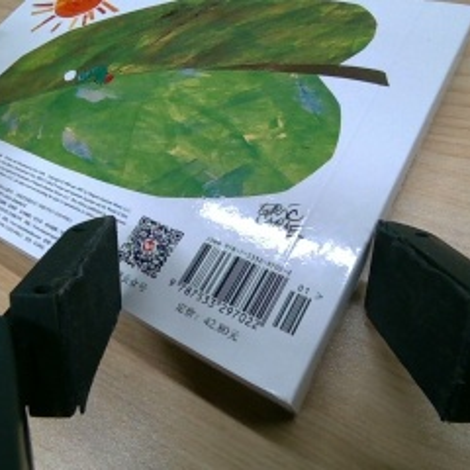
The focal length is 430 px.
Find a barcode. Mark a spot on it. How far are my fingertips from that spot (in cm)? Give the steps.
Where the fingertips would meet: pixel (242, 259), depth ≈ 11.2 cm
Barcode: pixel (239, 282), depth ≈ 9.3 cm
Ahead = object depth - fingertip depth = 9.3 - 11.2 = -1.9 cm
Right of the fingertips ≈ -0.2 cm
Down from the fingertips ≈ 0.4 cm
Distance = sqrt(ahead^2 + right^2 + down^2) = sqrt((-1.9)^2 + (-0.2)^2 + 0.4^2) = 2.0 cm
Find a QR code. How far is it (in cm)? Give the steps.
Location: (149, 245)
Opposite edges: (135, 267), (162, 225)
Size in the image = sqrt((162 - 135)^2 + (267 - 225)^2) = 50 px
Actual size ≈ 1.2 cm
Distance from the camera = focal length * actual size / size in the image = 430 * 1.2 / 50 = 10.3 cm
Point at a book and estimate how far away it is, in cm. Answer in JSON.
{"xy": [216, 122], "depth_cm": 11.8}
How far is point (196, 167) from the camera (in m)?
0.110
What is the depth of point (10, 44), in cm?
18.0
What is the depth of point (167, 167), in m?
0.114
